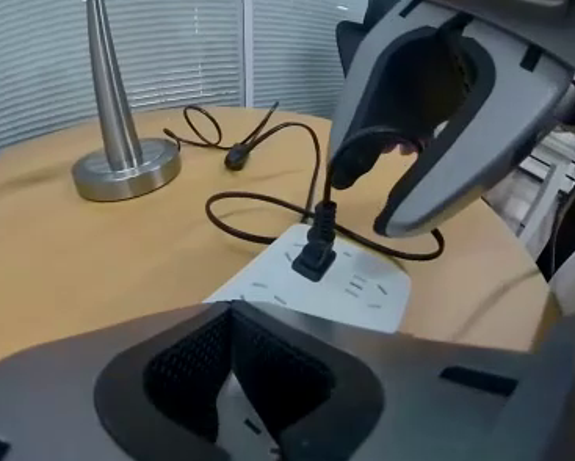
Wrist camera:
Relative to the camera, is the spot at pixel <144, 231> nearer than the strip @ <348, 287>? Nope
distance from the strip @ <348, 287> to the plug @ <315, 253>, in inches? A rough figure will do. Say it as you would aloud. One inch
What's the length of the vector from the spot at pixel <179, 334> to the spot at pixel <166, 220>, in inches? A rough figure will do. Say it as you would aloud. Six inches
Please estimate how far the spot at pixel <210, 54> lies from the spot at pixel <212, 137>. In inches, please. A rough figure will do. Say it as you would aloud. Seventeen inches
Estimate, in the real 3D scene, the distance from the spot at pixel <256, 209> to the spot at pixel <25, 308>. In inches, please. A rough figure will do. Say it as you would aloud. Nine inches
